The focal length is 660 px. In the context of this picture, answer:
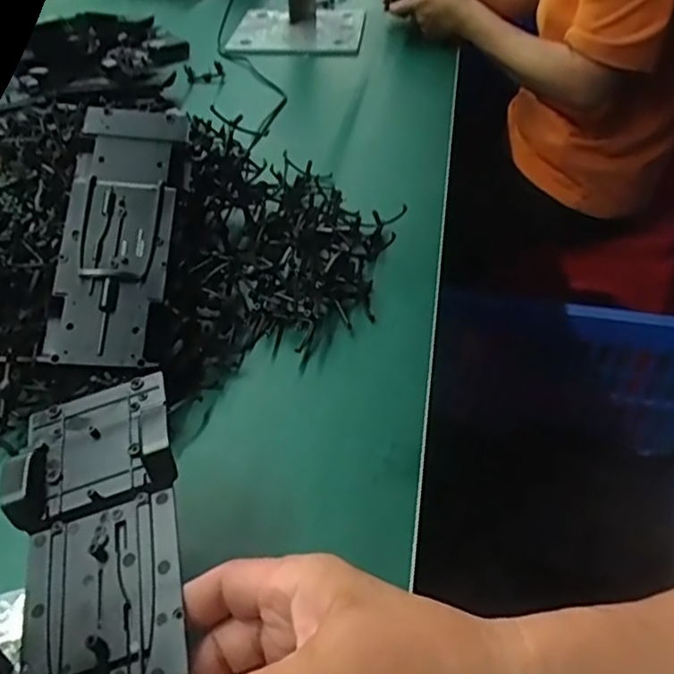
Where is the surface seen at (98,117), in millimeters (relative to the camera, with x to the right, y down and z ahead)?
(-172, -158, 472)

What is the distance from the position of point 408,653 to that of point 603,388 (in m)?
0.93

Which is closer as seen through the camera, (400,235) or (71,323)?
(71,323)

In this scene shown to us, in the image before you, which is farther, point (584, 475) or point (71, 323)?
point (584, 475)

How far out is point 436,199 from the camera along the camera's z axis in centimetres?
65.4

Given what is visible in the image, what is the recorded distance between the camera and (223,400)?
44.0 centimetres

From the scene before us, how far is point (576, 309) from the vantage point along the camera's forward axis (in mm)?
1006

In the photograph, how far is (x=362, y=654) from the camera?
202mm

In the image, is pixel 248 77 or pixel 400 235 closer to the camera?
pixel 400 235

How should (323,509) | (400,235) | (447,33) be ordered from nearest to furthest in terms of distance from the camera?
(323,509) → (400,235) → (447,33)

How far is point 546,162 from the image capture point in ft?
3.32

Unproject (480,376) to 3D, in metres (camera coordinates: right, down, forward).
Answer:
(0.227, 0.063, 1.038)

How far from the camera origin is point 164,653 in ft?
0.81

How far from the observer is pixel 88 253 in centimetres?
42.6

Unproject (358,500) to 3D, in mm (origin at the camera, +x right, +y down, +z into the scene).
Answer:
(12, 94, 376)

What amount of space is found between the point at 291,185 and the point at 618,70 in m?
0.51

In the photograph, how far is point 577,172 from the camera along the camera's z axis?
98.5 cm

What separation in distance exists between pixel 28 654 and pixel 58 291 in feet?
0.74

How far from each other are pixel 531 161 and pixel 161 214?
74.8 cm

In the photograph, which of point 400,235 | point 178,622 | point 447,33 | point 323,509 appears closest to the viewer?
point 178,622

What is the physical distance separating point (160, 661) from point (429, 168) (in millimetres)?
596

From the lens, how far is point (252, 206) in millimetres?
633

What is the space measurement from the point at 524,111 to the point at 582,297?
343 mm
